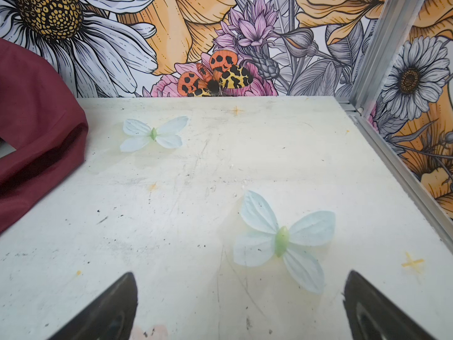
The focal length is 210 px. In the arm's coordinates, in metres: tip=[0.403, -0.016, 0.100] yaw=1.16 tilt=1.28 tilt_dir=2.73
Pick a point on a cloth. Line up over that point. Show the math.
Cloth: at (6, 85)
Spot straight below the gripper: (237, 331)
Gap right in the image ~ -0.308 m
Gap up in the image ~ 0.238 m
Image right, in the arm's axes = (cos(yaw), sin(yaw)) = (cos(1.16), sin(1.16)) = (0.399, 0.917)
Image up, in the arm's axes = (-sin(yaw), cos(yaw)) = (-0.917, 0.399)
Move = gap right * image right + gap up * image up = -0.308 * (0.399, 0.917) + 0.238 * (-0.917, 0.399) = (-0.341, -0.187) m
New position = tip + move = (0.403, -0.016) + (-0.341, -0.187) = (0.062, -0.203) m
Length of the move = sqrt((-0.341)**2 + (-0.187)**2) = 0.389 m
Lined up to begin with (within 0.02 m)? 0.389 >= 0.02, so no
